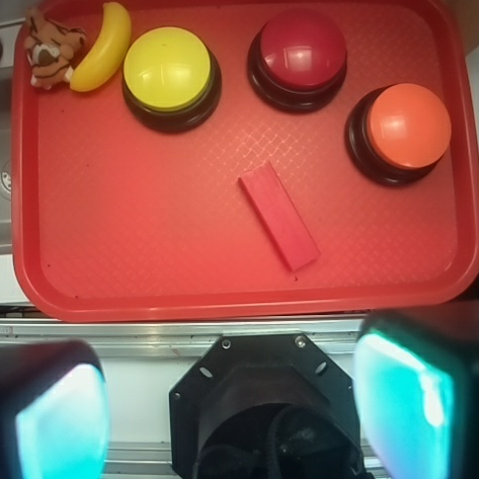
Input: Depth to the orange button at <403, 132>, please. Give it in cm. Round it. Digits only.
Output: 26
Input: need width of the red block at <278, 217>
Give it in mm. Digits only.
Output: 29
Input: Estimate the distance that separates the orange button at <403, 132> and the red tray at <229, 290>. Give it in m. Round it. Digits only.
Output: 0.19
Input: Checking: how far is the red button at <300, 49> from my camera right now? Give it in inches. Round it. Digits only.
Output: 10
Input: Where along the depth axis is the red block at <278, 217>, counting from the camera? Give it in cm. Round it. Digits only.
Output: 28
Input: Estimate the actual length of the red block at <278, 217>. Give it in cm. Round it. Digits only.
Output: 9
